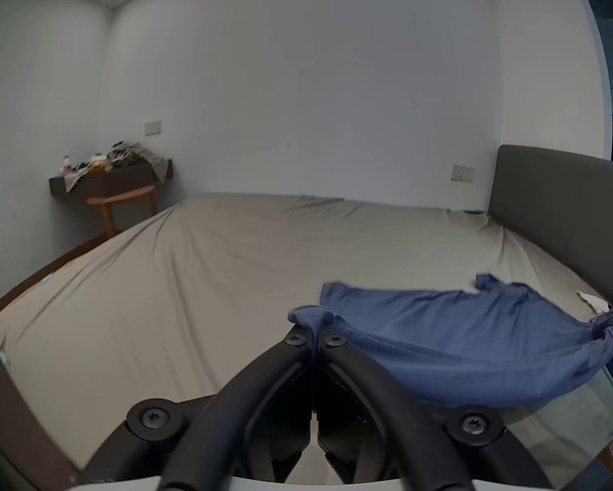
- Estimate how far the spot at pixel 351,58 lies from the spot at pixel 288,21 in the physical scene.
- Estimated: 481mm.
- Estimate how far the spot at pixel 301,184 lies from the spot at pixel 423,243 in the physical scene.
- Estimated: 836mm.
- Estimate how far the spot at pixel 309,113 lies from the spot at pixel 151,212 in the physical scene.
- Estimated: 1140mm.
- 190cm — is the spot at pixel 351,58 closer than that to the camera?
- Yes.
